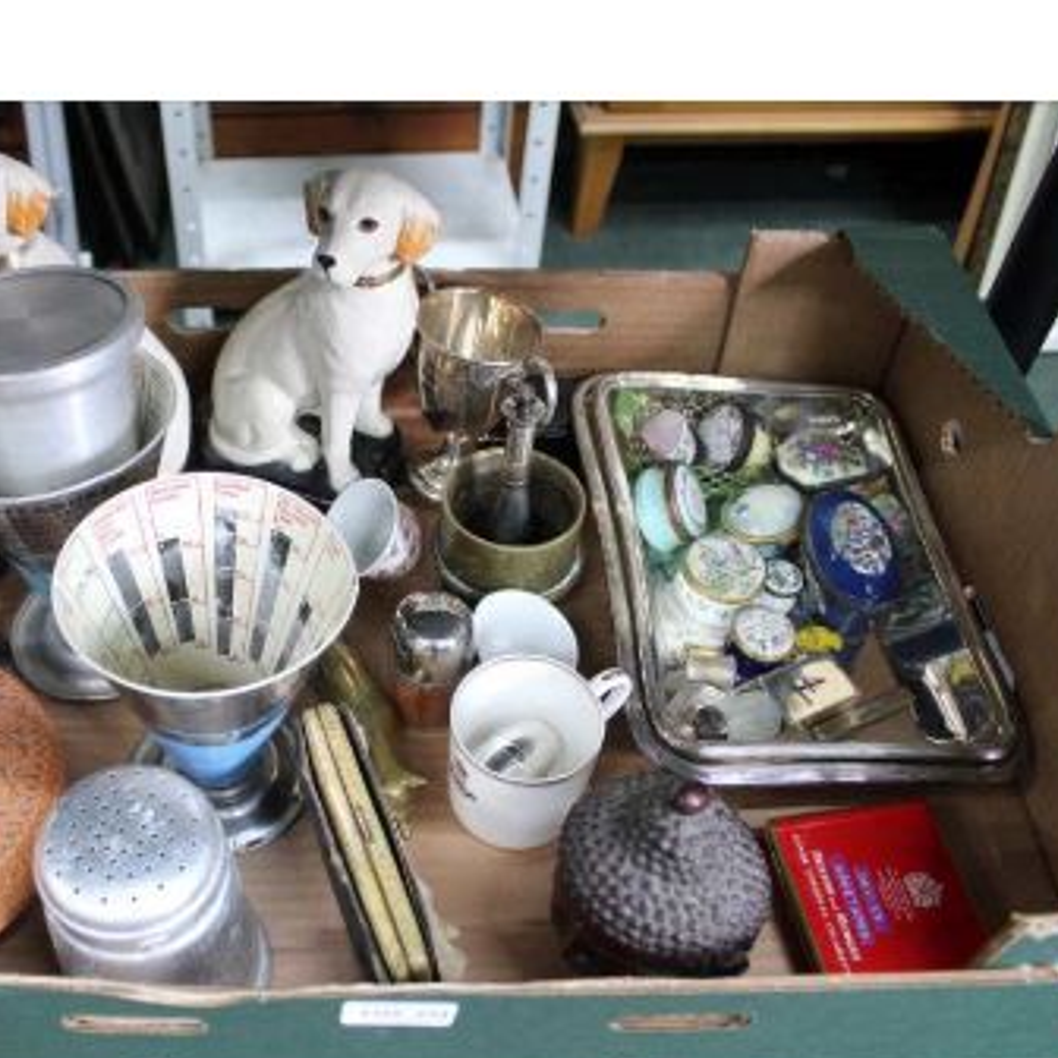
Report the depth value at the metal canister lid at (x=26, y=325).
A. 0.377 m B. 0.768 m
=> B
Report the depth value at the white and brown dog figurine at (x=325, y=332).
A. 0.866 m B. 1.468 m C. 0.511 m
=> A
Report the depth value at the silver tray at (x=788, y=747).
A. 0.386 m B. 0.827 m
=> B
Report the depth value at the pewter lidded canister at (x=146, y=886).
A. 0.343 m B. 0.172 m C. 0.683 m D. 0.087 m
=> C
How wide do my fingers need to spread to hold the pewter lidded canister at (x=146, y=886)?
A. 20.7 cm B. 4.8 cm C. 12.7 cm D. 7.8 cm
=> D
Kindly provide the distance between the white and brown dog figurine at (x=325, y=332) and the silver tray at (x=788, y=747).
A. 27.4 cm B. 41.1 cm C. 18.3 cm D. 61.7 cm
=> A
